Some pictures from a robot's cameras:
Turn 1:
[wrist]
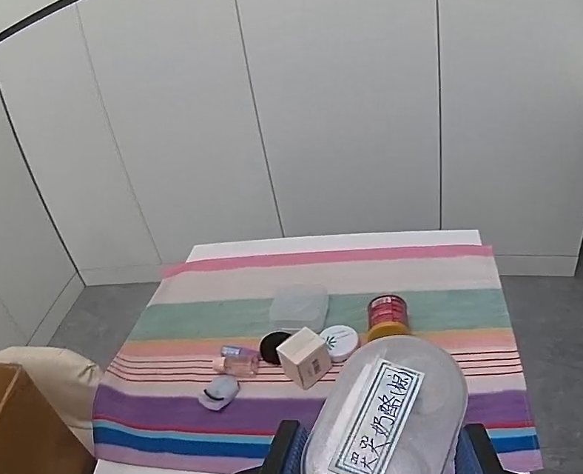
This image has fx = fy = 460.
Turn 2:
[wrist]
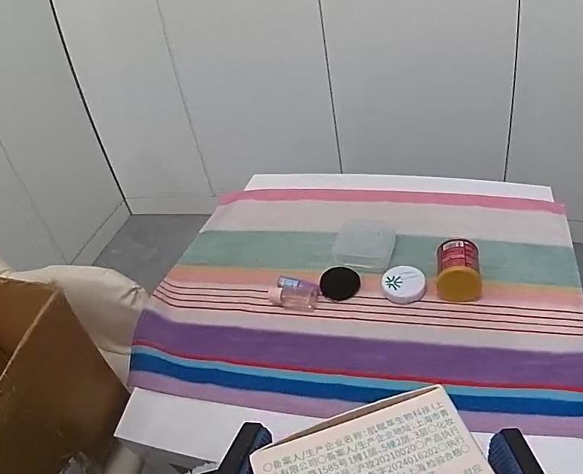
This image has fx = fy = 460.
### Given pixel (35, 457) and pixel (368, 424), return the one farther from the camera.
pixel (35, 457)

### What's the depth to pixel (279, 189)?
81.0 cm

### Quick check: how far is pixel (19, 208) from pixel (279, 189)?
94.2 cm

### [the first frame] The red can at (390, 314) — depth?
56.3 cm

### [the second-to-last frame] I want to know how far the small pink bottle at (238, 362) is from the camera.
60.8 cm

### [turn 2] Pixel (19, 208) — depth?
124.8 cm

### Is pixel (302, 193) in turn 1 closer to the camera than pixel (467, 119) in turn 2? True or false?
false

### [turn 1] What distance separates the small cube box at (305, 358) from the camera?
53.5 cm

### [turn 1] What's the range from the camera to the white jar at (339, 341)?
59.0 cm

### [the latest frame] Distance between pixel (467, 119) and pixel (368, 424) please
112.6 cm

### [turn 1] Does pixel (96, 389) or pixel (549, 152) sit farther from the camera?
pixel (549, 152)

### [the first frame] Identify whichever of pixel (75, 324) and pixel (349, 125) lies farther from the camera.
pixel (75, 324)

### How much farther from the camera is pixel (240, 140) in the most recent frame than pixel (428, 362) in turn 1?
124.9 cm

